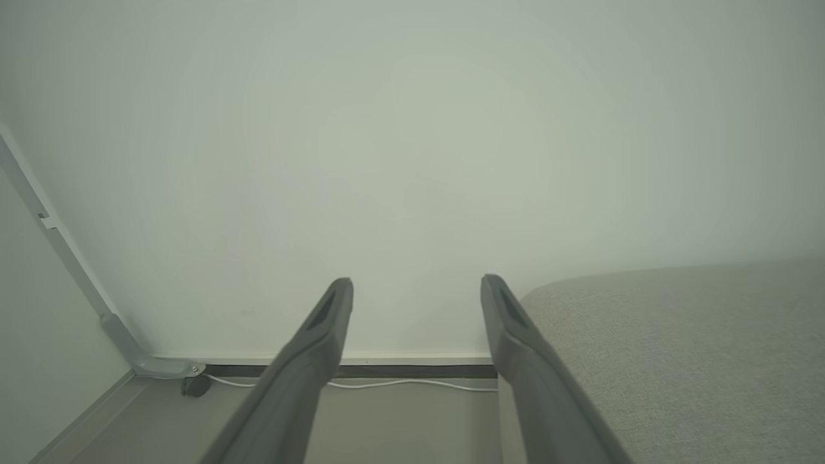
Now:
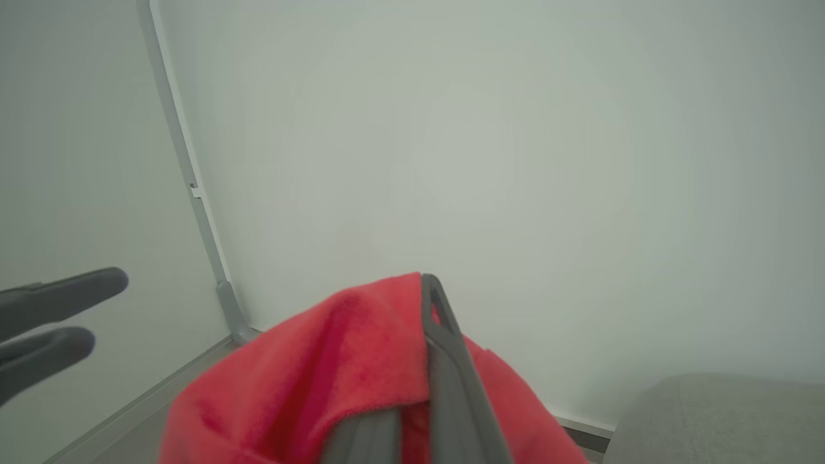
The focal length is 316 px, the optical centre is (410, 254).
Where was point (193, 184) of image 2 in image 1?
[43, 214]
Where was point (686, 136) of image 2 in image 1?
[497, 85]
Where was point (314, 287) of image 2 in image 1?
[210, 297]
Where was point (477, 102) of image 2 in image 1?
[315, 78]
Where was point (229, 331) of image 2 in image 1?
[129, 366]
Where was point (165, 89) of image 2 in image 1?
out of view
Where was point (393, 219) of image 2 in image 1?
[269, 208]
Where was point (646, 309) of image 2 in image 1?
[507, 243]
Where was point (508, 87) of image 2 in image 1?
[339, 60]
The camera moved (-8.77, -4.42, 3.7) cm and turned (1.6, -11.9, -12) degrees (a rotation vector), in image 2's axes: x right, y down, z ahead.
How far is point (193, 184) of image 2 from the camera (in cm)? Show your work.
In image 1: (43, 214)
Lens distortion: too large to triangulate
Depth ≈ 78.8 cm
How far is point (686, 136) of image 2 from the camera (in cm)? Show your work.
In image 1: (497, 85)
Lens distortion: too large to triangulate
Depth ≈ 39.8 cm
